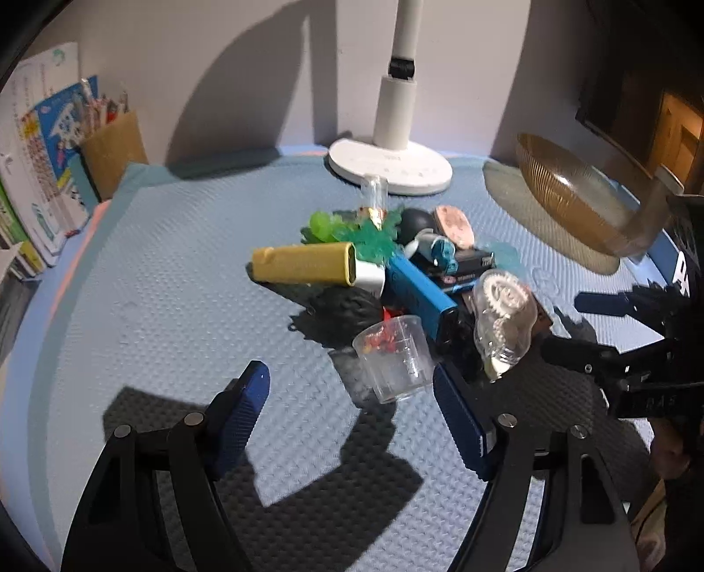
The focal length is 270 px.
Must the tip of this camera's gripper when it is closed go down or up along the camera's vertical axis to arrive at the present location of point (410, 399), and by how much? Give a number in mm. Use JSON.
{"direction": "down", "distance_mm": 26}

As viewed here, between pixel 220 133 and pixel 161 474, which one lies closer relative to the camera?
pixel 161 474

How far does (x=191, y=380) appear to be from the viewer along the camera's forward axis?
13.7 centimetres

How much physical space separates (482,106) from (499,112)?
41mm

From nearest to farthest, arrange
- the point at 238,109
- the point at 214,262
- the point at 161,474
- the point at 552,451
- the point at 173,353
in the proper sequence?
1. the point at 552,451
2. the point at 161,474
3. the point at 173,353
4. the point at 214,262
5. the point at 238,109

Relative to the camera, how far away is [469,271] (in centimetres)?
19.2

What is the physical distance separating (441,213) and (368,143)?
0.170m

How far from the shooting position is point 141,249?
199mm

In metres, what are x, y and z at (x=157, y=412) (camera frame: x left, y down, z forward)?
(0.115, 0.071, 0.121)

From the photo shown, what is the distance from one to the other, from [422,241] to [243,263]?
135 millimetres

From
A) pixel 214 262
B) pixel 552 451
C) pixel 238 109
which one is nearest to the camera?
pixel 552 451

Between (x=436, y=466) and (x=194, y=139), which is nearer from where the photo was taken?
(x=436, y=466)

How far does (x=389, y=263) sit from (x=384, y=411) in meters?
0.092

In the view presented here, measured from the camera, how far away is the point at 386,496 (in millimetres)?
109

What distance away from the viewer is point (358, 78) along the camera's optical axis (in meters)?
0.297

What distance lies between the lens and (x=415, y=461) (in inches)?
4.78

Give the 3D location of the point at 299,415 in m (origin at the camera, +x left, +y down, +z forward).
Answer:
(0.027, 0.066, 0.134)

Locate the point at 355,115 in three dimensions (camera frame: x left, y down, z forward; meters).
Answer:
(-0.010, -0.271, 0.345)

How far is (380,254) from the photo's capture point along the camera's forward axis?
17.3cm

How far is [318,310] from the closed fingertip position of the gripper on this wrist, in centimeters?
3.8

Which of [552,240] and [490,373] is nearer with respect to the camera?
[490,373]

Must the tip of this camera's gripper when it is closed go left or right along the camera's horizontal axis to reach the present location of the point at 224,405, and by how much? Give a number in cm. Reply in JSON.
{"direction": "left", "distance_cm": 4.0}

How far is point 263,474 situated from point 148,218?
27.1cm

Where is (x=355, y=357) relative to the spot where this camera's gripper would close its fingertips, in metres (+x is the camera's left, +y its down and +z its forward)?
(-0.004, 0.003, 0.028)

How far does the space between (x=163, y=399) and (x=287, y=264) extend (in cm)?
11.8

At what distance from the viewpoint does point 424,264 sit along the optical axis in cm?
18.1

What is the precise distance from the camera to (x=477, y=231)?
0.819ft
